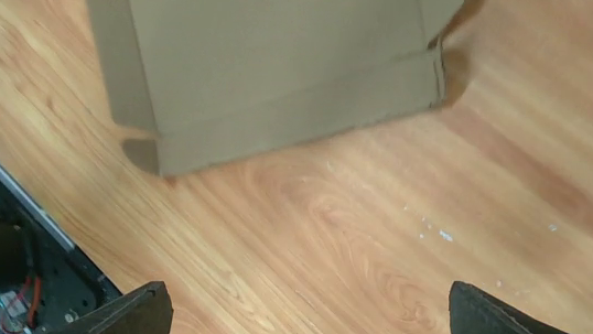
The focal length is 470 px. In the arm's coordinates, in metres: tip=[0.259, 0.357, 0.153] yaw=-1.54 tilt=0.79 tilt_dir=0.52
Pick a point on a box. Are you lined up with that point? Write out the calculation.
Box: at (257, 63)
Spot straight below the gripper: (405, 225)
Error right in the image ≈ -0.094 m
Error up in the image ≈ 0.095 m
Image right, in the arm's axes = (cos(yaw), sin(yaw)) = (cos(-1.54), sin(-1.54)) = (0.031, -1.000)
Image up, in the arm's axes = (-sin(yaw), cos(yaw)) = (1.000, 0.031)
Move = error right * image right + error up * image up = -0.094 * (0.031, -1.000) + 0.095 * (1.000, 0.031) = (0.092, 0.097) m
New position = tip + move = (0.259, 0.357) + (0.092, 0.097) = (0.351, 0.454) m
Distance to move = sqrt(0.092^2 + 0.097^2) = 0.134 m
Lined up (within 0.02 m)? 0.134 >= 0.02, so no
